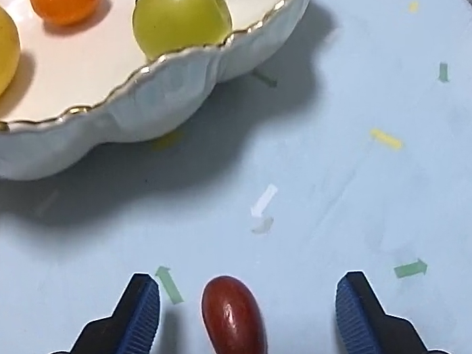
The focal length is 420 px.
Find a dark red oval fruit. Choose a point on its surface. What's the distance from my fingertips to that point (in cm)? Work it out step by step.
Where the fingertips would meet: pixel (250, 288), depth ≈ 12.9 cm
Dark red oval fruit: pixel (231, 319), depth ≈ 12.5 cm
Forward = object depth − fingertip depth = 12.5 − 12.9 = -0.4 cm
Right of the fingertips ≈ -0.6 cm
Down from the fingertips ≈ 0.9 cm
Total distance = √(forward² + right² + down²) = √((-0.4)² + (-0.6)² + 0.9²) = 1.2 cm
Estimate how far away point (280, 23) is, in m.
0.142
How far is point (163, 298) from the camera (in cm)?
14.4
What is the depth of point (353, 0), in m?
0.237
